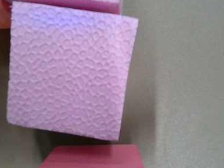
Quick check: width of the pink cube located at (68,71)?
=> ~58 millimetres
How far away from the viewer does the pink cube located at (68,71) sit?
=> ~110 millimetres
